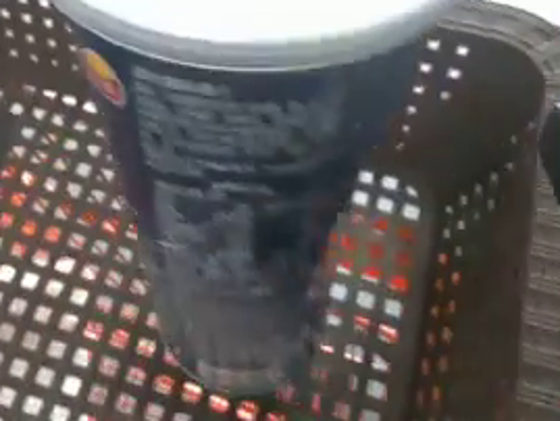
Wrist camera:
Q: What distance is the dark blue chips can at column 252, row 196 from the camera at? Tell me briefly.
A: Around 11 centimetres.
